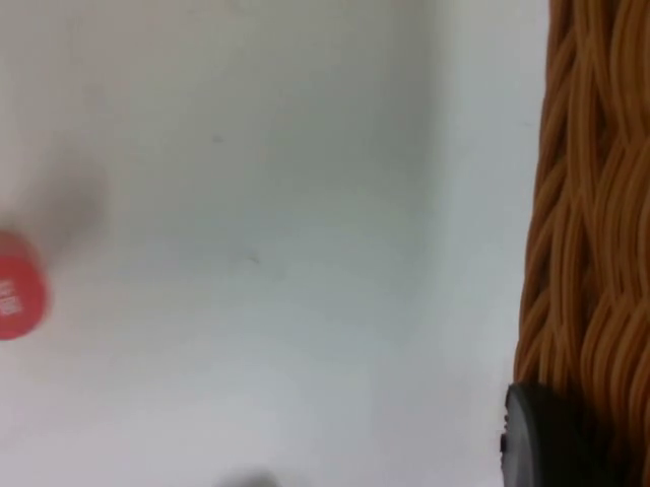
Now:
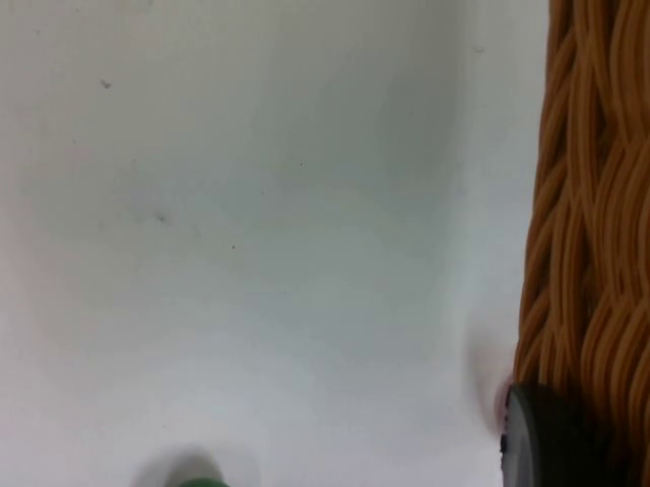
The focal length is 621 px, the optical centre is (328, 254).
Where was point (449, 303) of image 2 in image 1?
[489, 352]
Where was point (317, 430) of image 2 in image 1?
[366, 463]
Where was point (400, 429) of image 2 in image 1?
[437, 467]
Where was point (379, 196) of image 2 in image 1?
[438, 251]
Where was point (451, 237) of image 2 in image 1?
[496, 292]
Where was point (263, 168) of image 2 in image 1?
[344, 221]
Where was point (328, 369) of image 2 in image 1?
[381, 406]
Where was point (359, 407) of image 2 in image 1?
[404, 443]
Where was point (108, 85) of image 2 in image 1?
[225, 141]
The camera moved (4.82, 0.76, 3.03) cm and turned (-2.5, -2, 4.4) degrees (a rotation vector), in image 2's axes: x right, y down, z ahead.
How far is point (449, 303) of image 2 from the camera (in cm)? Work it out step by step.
In image 1: (489, 352)
Lens distortion: small
Without the rotation = (489, 352) rotated by (2.5, 2, -4.4) degrees = (517, 312)
Disparity in x = 517 - 449 = 68 px
Pixels from centre = 517 - 328 = 189 px
Depth = (focal length * move right - pixels from centre * move ahead) / disparity = (621 * 4.82 - 189 * 3.03) / 68 = (2993.22 - 572.67) / 68 = 2420.55 / 68 = 35.6 cm
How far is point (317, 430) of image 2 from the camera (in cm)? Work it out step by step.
In image 1: (366, 463)
Lens distortion: small
Without the rotation = (366, 463) rotated by (2.5, 2, -4.4) degrees = (402, 430)
Disparity in x = 402 - 317 = 85 px
Pixels from centre = 402 - 328 = 74 px
Depth = (focal length * move right - pixels from centre * move ahead) / disparity = (621 * 4.82 - 74 * 3.03) / 85 = (2993.22 - 224.22) / 85 = 2769 / 85 = 32.6 cm
